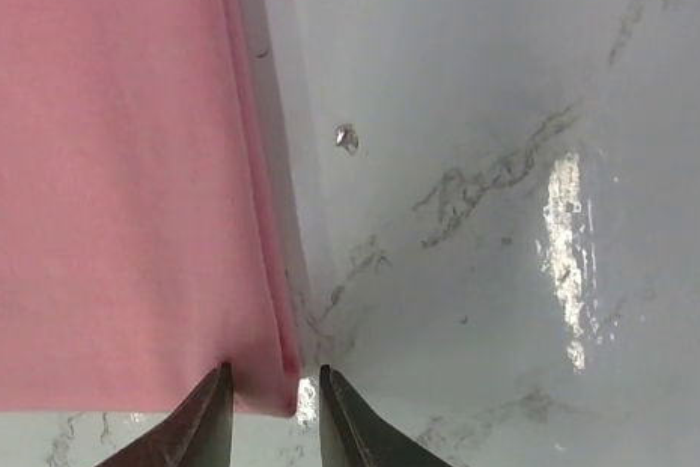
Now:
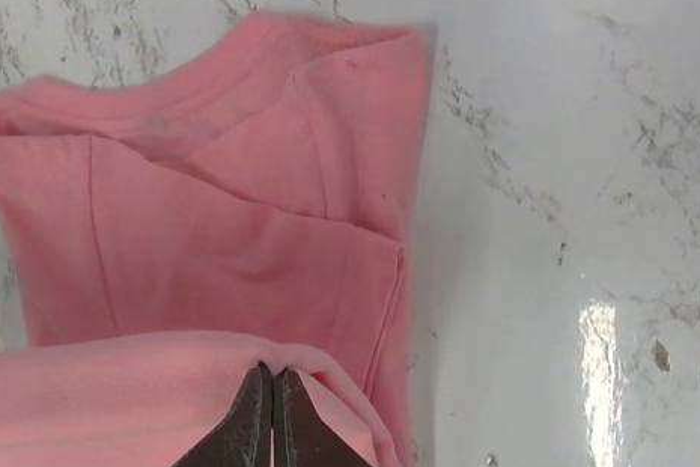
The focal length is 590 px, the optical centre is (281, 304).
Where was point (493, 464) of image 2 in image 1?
[346, 142]
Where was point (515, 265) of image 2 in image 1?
out of view
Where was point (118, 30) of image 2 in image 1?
out of view
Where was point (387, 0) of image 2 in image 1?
out of view
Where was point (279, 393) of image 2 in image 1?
on the gripper
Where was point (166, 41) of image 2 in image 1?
out of view
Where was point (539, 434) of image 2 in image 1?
[428, 55]
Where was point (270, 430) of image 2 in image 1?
on the gripper
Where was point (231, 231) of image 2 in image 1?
out of view
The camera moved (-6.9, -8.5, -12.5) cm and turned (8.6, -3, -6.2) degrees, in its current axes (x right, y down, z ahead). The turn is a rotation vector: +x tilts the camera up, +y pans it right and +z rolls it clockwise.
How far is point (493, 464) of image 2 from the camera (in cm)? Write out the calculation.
In image 1: (346, 142)
Lens distortion: small
Corrected for the turn = (346, 142) rotated by (-8.6, 3, 6.2) degrees = (387, 242)
Parallax in y = 242 - 464 = -222 px
Pixels from centre = 242 - 304 = -62 px
Depth = (focal length * move down - pixels from centre * move ahead) / parallax = (590 * (-8.5) - (-62) * (-12.5)) / (-222) = (-5015 - 775) / (-222) = -5790 / (-222) = 26.1 cm
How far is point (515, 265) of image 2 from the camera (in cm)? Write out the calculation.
In image 1: out of view, so can't triangulate
Depth by eye: about 24.4 cm
